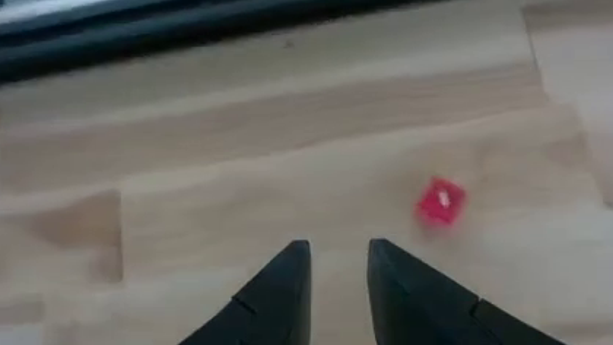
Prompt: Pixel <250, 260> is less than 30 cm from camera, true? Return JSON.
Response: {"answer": true}

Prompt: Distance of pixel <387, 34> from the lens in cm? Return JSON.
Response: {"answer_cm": 20.3}

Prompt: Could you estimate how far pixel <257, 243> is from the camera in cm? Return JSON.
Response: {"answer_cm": 18.7}

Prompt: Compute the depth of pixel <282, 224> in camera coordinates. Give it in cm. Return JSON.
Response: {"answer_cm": 18.7}

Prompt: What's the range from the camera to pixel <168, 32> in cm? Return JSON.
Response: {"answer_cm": 20.1}

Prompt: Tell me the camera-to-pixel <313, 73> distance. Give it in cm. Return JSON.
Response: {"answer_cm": 20.2}

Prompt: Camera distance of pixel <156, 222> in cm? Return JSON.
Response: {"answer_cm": 19.3}

